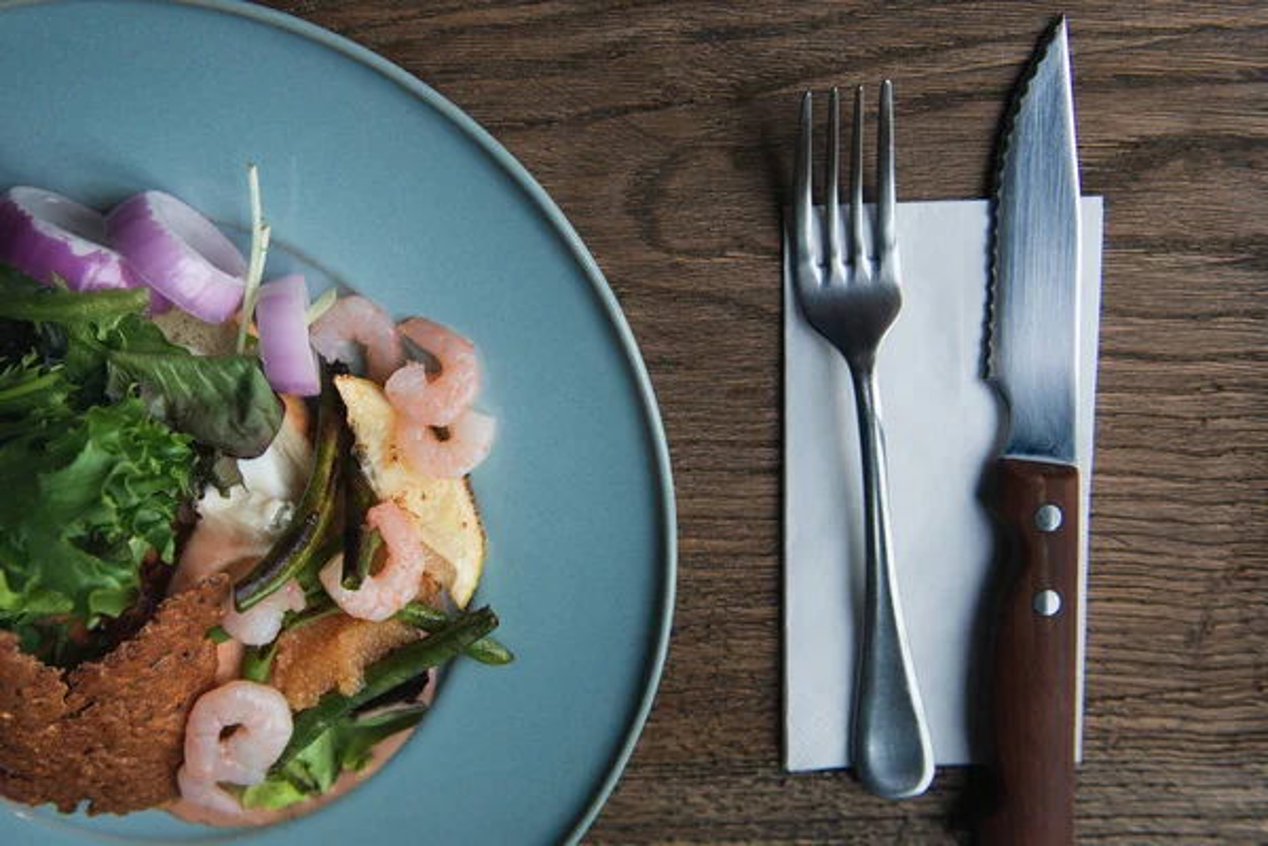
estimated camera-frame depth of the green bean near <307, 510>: 15.1 inches
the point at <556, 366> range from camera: 15.1 inches
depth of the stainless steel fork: 15.3 inches
